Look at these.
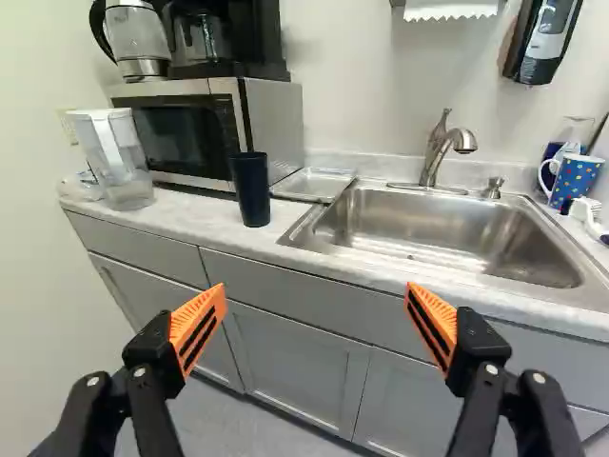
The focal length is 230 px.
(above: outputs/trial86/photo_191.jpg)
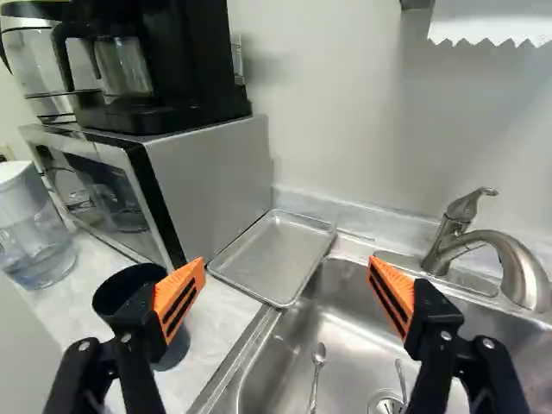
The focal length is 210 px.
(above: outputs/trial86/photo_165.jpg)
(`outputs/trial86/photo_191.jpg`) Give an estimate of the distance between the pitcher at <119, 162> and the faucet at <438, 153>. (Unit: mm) roughly 858 mm
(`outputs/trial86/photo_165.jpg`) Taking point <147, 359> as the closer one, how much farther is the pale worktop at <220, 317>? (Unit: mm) roughly 318 mm
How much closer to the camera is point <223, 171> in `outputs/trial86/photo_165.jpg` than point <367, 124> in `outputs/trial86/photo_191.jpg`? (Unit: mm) 393 mm
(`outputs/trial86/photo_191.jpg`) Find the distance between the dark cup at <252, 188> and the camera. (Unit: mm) roughly 515 mm
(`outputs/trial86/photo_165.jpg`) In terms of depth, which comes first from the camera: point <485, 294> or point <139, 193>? point <139, 193>
